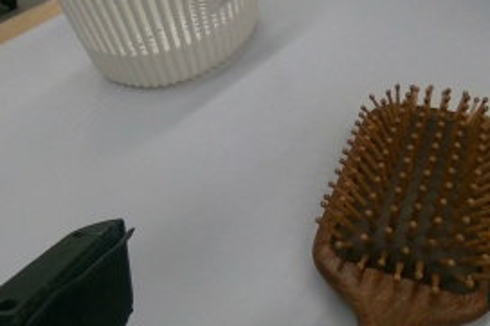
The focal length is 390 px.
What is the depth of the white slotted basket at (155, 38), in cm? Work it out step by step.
Actual span ≈ 11.7 cm
Edge pixels: (81, 40), (244, 40)
Apparent span = 244 − 81 = 163 px
Depth = focal length × actual span / apparent span = 390 × 11.7 / 163 = 28.0 cm
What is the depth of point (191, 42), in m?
0.270
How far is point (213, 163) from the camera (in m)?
0.245
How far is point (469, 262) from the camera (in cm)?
16.4
